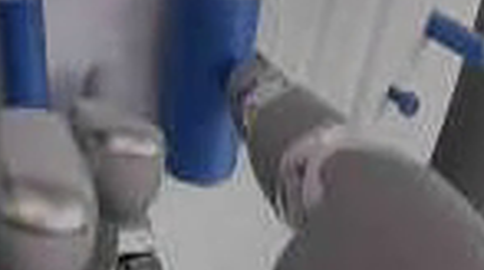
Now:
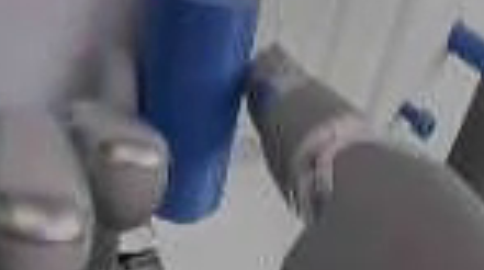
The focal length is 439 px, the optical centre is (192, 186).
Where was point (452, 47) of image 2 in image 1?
[431, 34]
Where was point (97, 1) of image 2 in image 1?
[131, 12]
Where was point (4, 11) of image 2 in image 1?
[59, 22]
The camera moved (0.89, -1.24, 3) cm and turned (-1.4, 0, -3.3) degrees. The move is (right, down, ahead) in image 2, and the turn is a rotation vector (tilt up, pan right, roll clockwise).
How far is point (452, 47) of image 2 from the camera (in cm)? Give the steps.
Match in image 1: (431, 34)
Lens distortion: too large to triangulate
Estimated depth ≈ 22.9 cm
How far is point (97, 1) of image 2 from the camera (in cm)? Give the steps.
Match in image 1: (131, 12)
Lens distortion: too large to triangulate
Estimated depth ≈ 12.3 cm
